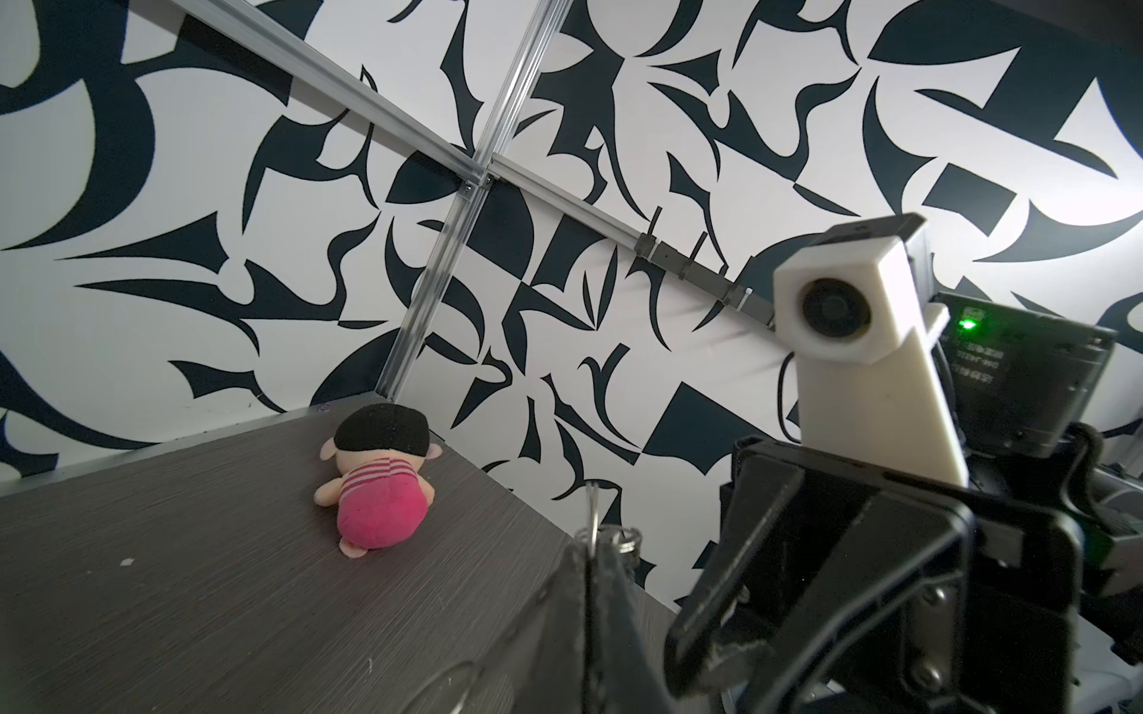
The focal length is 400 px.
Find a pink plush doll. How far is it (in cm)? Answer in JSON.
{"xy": [378, 444], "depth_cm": 49.8}
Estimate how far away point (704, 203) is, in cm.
64.1
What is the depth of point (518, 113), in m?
0.703
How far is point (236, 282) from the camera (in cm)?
45.4
